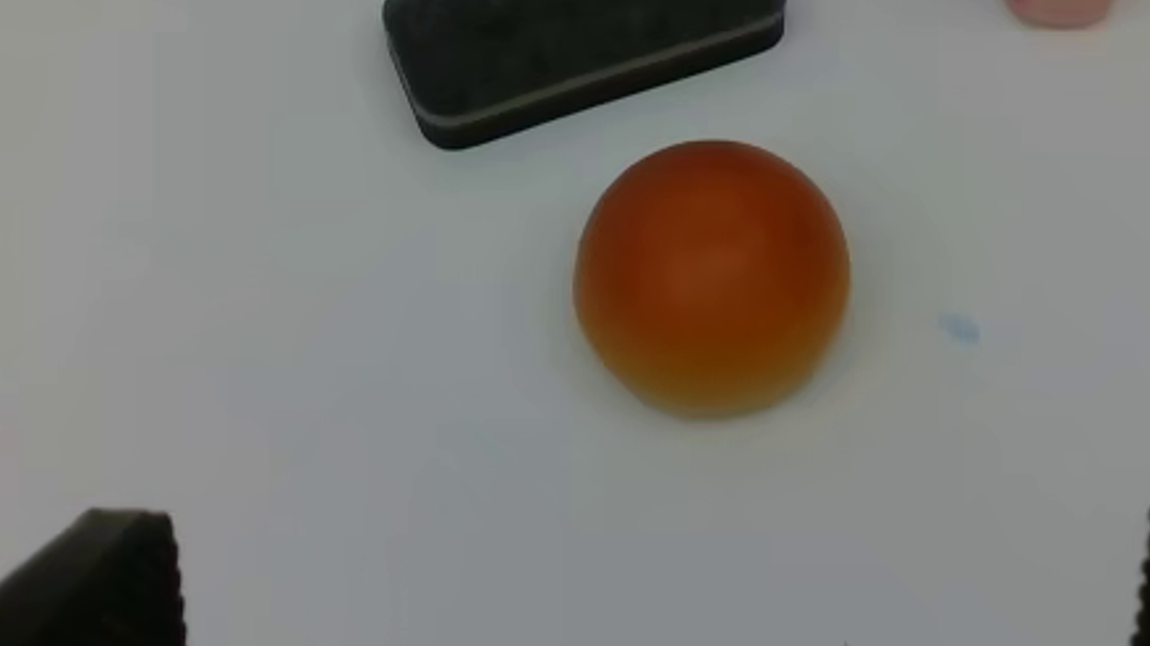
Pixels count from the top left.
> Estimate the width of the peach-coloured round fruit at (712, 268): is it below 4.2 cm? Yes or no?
No.
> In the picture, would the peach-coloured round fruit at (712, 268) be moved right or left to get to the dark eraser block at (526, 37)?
Left.
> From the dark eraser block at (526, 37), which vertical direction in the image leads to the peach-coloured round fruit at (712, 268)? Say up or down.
Down.
